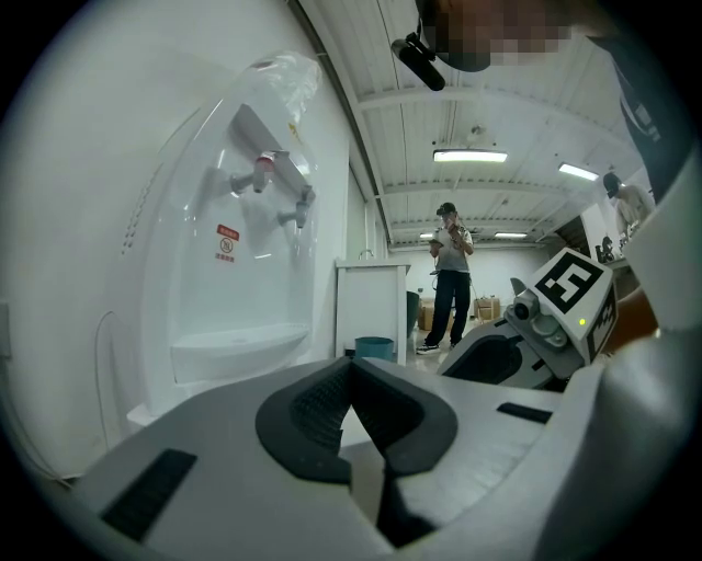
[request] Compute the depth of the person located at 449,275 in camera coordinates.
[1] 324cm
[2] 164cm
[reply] 2
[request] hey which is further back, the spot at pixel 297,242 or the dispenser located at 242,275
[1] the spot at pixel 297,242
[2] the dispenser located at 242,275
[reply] 1
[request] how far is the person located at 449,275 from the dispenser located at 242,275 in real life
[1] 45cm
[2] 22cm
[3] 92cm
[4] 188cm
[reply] 4
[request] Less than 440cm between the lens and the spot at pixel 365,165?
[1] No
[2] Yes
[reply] 2
